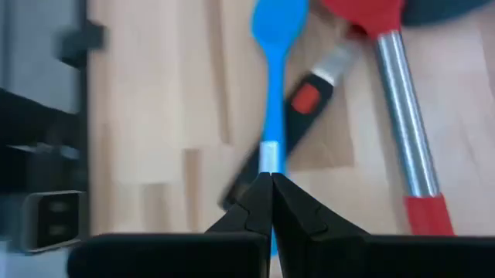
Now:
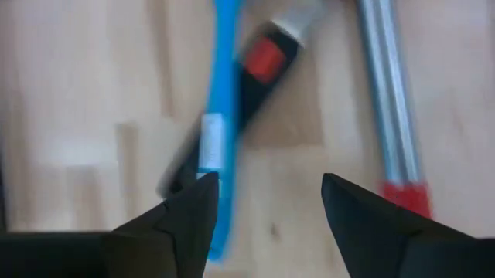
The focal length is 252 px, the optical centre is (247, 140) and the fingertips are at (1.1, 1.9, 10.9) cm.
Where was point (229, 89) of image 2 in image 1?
[278, 122]
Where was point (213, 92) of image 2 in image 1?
[267, 124]
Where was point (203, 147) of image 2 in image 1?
[261, 167]
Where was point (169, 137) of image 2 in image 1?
[226, 161]
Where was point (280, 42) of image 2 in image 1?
[318, 86]
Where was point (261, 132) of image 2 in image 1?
[303, 156]
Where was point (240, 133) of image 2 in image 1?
[287, 156]
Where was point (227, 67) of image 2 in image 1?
[277, 103]
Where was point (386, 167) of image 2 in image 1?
[410, 185]
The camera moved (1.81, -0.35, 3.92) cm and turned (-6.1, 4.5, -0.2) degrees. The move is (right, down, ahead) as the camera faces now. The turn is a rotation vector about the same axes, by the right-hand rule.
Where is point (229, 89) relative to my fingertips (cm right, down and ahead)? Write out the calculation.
In image 1: (278, 122)
Lens distortion: small
With the camera's turn undone = (278, 122) rotated by (6.1, -4.5, 0.2) degrees = (258, 95)
Shift in x = 258 - 229 = 29 px
Pixels from centre = 258 - 247 = 11 px
Depth = (focal length * move right - pixels from centre * move ahead) / shift = (252 * 1.81 - 11 * 3.92) / 29 = (456.12 - 43.12) / 29 = 413 / 29 = 14.2 cm
Right of the camera = (x - centre x) * depth / focal length = (229 - 247) * 14.2 / 252 = -1.0 cm
Down from the camera = (y - centre y) * depth / focal length = (89 - 140) * 14.2 / 252 = -2.9 cm
From the fingertips = (right, down, depth) - fingertips = (-1.0, -2.9, 14.2) - (1.1, 1.9, 10.9) = (-2.1, -4.8, 3.3) cm
Between the fingers? no
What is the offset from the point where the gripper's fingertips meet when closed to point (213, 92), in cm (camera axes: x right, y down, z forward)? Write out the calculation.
In image 1: (267, 124)
Lens distortion: small
With the camera's turn undone = (267, 124) rotated by (6.1, -4.5, 0.2) degrees = (247, 97)
Shift in x = 247 - 213 = 34 px
Pixels from centre = 247 - 247 = 0 px
Depth = (focal length * move right - pixels from centre * move ahead) / shift = (252 * 1.81 - 0 * 3.92) / 34 = (456.12 - 0) / 34 = 456.12 / 34 = 13.4 cm
Right of the camera = (x - centre x) * depth / focal length = (213 - 247) * 13.4 / 252 = -1.8 cm
Down from the camera = (y - centre y) * depth / focal length = (92 - 140) * 13.4 / 252 = -2.6 cm
From the fingertips = (right, down, depth) - fingertips = (-1.8, -2.6, 13.4) - (1.1, 1.9, 10.9) = (-2.9, -4.5, 2.5) cm
Between the fingers? no
